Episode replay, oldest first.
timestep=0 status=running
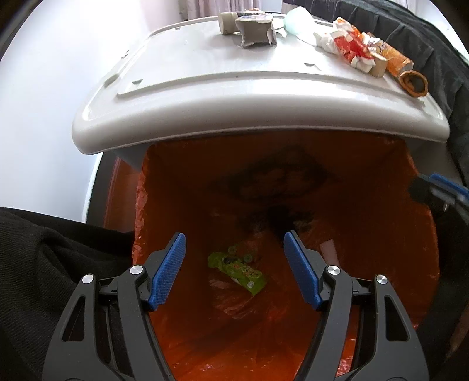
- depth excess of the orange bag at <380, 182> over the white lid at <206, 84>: 7.1 centimeters
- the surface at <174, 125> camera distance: 14.3 centimeters
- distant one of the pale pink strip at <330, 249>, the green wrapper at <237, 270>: the pale pink strip
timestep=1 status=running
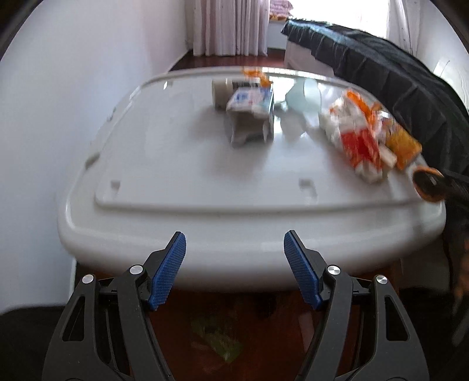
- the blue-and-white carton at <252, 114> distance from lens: 20.1 centimeters
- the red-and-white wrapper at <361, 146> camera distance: 18.0 centimeters
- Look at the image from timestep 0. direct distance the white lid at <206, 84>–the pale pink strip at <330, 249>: 42.6 centimeters
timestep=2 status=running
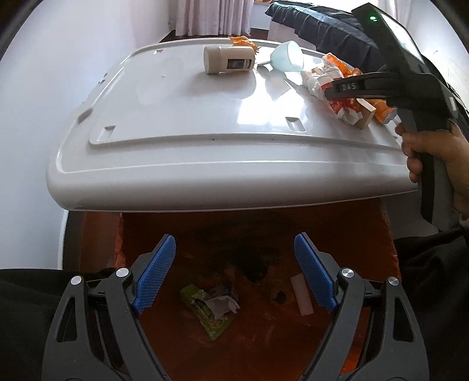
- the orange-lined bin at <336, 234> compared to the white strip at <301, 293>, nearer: the orange-lined bin
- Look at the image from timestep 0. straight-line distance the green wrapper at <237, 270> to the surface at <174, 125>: 29.1 centimeters
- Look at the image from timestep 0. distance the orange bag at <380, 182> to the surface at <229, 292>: 35.5 centimeters
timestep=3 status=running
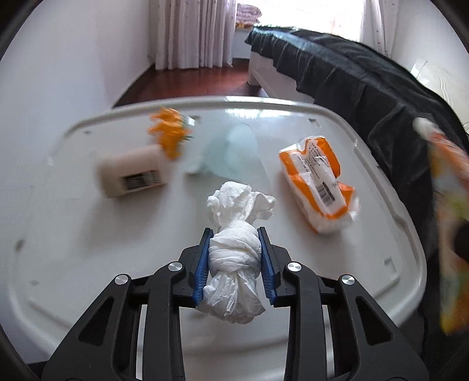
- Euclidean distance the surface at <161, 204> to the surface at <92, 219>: 9.4 centimeters
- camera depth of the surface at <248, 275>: 8.4 centimeters
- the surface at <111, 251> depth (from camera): 14.4 centimeters
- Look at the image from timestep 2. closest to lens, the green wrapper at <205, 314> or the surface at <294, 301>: the green wrapper at <205, 314>
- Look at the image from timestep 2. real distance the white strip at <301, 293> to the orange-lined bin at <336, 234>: 19.8 centimeters
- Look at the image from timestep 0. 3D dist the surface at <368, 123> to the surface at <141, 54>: 38.8 centimeters
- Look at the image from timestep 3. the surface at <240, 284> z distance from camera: 7.9 centimeters
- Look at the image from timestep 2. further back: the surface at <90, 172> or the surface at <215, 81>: the surface at <215, 81>
